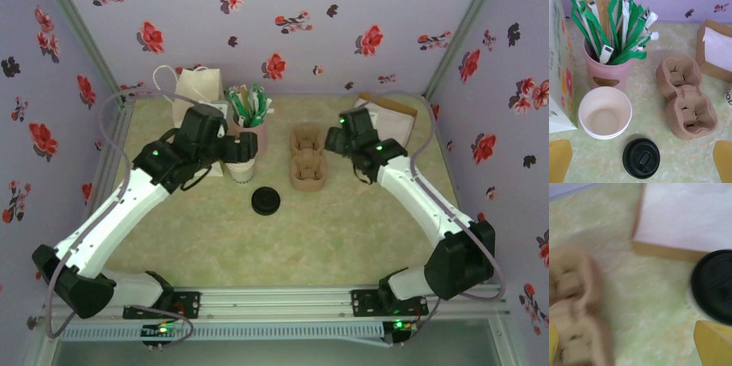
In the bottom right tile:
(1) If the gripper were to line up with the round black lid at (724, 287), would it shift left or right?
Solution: right
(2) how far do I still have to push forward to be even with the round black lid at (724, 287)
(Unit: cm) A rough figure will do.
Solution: 7
